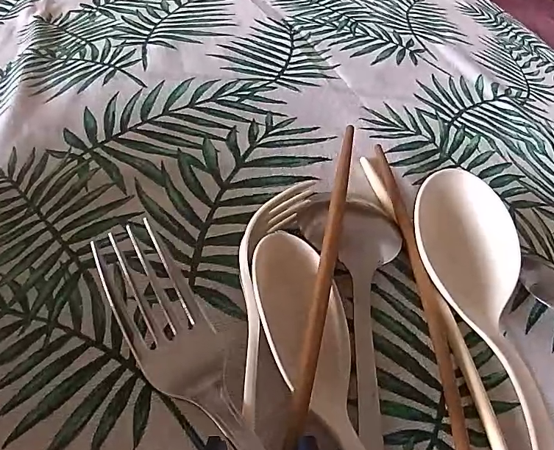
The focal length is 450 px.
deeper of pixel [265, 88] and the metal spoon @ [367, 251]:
pixel [265, 88]
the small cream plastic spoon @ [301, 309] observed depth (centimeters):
15.0
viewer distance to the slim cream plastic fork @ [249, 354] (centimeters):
14.2
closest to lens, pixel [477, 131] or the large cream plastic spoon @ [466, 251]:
large cream plastic spoon @ [466, 251]
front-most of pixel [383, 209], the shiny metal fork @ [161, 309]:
shiny metal fork @ [161, 309]
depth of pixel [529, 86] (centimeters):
32.1
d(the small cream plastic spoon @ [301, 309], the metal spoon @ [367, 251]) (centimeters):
4.6
